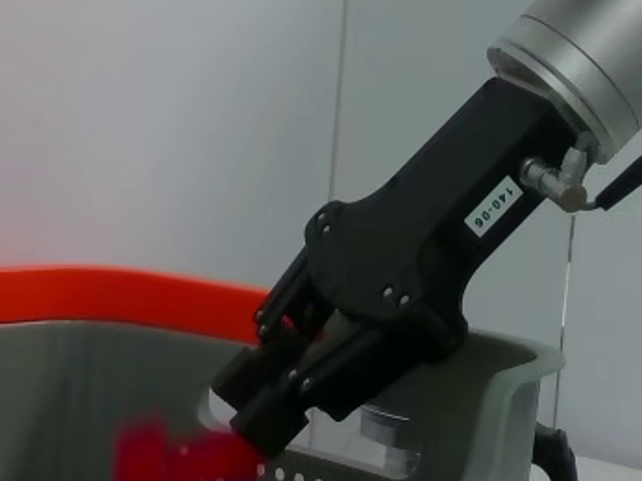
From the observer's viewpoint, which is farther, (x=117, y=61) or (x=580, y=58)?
(x=117, y=61)

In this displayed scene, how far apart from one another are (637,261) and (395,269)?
615 millimetres

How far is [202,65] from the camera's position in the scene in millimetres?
596

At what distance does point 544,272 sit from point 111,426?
53.8 centimetres

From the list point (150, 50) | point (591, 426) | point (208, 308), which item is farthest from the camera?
point (591, 426)

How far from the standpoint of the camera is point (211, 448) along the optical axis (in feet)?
1.63

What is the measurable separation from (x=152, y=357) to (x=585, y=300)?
57.8 centimetres

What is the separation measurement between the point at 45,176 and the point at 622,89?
27.1 centimetres

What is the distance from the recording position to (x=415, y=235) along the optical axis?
40.5 cm

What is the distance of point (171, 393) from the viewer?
507mm

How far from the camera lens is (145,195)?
578 millimetres

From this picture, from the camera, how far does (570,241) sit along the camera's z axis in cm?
100.1

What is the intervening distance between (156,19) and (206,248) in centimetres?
12.7

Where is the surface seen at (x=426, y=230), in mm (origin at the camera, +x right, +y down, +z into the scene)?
(38, -4, 403)

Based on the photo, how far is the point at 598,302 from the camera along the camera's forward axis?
99.0 centimetres

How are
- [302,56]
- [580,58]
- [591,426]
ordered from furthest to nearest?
1. [591,426]
2. [302,56]
3. [580,58]

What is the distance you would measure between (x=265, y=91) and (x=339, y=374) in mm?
261

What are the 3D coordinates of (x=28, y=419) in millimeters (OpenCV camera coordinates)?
(-127, 78, 508)

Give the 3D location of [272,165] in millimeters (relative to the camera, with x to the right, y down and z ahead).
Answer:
(-28, -43, 650)

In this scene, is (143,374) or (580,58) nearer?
(580,58)

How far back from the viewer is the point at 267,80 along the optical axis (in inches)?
25.04

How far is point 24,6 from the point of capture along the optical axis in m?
0.51

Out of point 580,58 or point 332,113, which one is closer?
point 580,58
